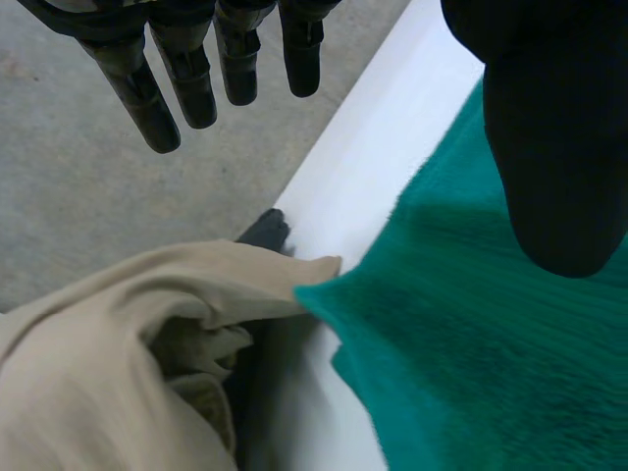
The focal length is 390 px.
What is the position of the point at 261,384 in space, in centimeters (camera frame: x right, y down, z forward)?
(-4.7, 12.8, 33.8)

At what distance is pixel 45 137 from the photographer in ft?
1.766

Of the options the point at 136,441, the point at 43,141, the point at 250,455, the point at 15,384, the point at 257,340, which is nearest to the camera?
the point at 136,441

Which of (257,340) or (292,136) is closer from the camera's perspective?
(257,340)

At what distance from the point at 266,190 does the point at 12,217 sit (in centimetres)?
37.1

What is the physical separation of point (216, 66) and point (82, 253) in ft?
1.153

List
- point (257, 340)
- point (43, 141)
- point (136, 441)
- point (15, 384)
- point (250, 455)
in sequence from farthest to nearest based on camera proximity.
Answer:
point (43, 141), point (257, 340), point (250, 455), point (15, 384), point (136, 441)

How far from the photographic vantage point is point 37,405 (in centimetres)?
18.1

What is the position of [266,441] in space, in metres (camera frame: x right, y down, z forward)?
(-0.036, 0.150, 0.284)

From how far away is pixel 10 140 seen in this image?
1.728ft

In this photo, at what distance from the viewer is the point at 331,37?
0.623 metres

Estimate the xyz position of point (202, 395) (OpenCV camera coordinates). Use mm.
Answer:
(-69, 96, 235)

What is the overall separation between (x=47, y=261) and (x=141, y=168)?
0.198 m

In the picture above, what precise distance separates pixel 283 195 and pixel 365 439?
0.476 metres

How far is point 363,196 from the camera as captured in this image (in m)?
0.378

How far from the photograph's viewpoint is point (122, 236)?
1.962 ft

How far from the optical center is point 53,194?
0.557m

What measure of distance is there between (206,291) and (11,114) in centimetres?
50.8

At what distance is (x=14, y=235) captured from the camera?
21.81 inches

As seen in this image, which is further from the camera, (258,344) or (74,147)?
(74,147)

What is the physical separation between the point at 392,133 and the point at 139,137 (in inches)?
15.19

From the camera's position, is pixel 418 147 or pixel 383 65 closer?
pixel 418 147

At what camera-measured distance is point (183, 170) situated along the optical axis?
1.977ft
